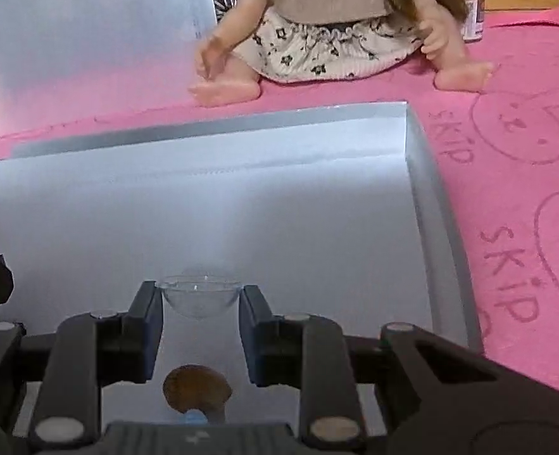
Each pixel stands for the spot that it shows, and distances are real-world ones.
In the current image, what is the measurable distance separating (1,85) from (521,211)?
407mm

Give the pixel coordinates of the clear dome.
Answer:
(200,295)

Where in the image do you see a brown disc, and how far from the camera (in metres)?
[197,387], 0.158 metres

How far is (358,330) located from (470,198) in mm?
98

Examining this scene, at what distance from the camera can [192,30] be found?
34.1 cm

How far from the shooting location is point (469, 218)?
22.0 cm

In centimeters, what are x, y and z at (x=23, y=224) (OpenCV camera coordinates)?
(-15.5, 0.1, 25.8)

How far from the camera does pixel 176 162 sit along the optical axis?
266 mm

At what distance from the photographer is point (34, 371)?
80mm

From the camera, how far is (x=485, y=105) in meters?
0.285

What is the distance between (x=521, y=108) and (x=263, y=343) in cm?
26.2

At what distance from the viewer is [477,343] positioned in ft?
0.441

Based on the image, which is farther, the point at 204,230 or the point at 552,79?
the point at 552,79

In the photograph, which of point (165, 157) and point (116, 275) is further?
point (165, 157)

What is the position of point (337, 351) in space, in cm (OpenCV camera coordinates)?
(1.1, 2.3, 8.5)

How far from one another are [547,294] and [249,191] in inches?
6.24

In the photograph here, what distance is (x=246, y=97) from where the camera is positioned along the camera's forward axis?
33.1 cm

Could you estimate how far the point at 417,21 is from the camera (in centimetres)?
28.9

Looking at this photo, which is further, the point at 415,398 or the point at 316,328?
the point at 316,328
